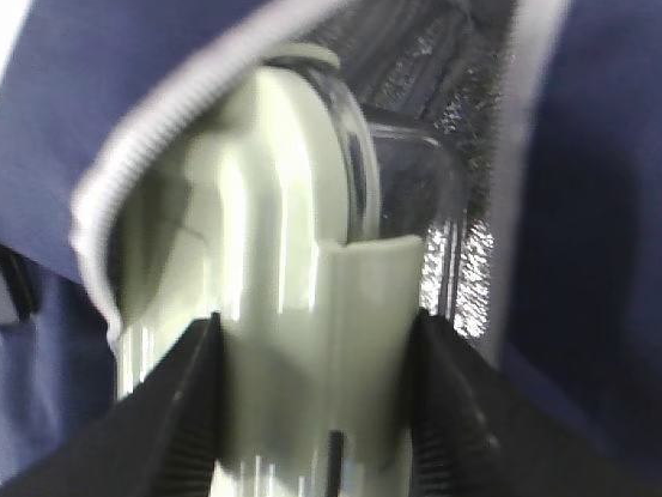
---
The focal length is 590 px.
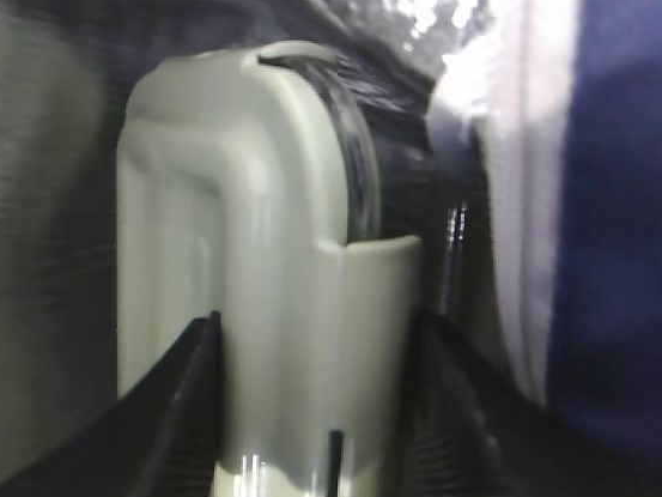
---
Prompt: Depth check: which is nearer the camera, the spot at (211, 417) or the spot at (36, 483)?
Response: spot at (36, 483)

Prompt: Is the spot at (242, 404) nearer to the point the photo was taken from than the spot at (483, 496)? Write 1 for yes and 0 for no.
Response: 0

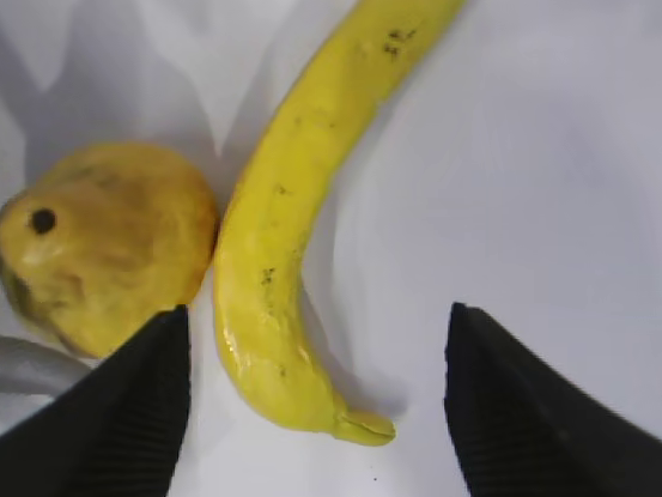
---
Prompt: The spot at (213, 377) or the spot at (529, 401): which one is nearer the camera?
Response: spot at (529, 401)

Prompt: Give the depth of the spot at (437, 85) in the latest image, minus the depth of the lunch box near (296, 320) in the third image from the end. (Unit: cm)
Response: 15.6

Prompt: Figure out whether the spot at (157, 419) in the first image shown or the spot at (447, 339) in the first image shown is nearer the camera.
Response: spot at (157, 419) in the first image shown

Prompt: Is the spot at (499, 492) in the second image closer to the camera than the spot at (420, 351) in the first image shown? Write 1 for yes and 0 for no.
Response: 1

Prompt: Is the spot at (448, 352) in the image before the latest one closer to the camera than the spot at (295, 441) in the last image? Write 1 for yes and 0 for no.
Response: 1

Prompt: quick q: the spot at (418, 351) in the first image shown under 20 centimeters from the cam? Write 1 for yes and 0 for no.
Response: 1

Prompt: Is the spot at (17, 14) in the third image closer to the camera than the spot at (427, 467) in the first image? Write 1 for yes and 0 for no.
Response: 0

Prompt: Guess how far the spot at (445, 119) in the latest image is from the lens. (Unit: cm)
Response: 25.3

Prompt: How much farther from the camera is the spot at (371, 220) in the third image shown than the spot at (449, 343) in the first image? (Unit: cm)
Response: 15.9

